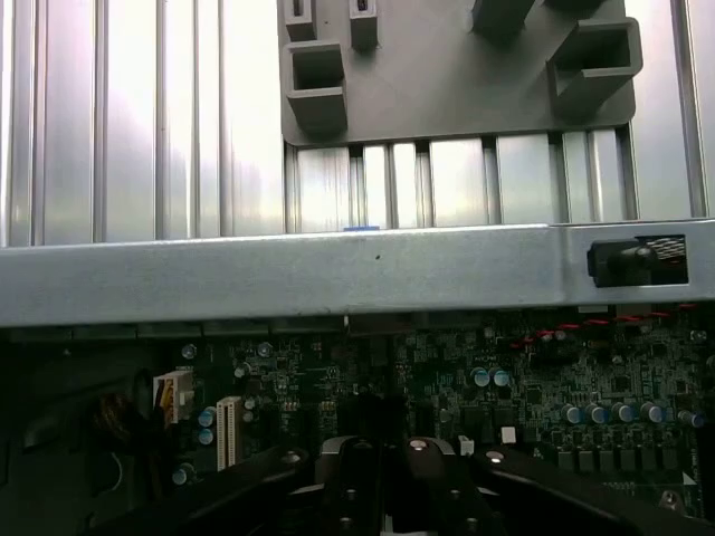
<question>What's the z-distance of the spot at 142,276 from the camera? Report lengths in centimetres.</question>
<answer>Approx. 9.1cm.</answer>
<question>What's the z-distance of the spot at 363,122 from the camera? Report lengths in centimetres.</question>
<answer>Approx. 26.5cm.</answer>
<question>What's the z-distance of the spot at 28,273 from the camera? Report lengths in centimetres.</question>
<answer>Approx. 9.2cm.</answer>
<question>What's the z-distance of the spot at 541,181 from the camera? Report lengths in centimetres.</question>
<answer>Approx. 26.1cm.</answer>
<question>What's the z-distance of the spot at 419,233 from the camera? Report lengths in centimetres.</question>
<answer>Approx. 9.0cm.</answer>
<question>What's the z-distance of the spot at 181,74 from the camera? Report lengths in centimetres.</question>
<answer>Approx. 27.5cm.</answer>
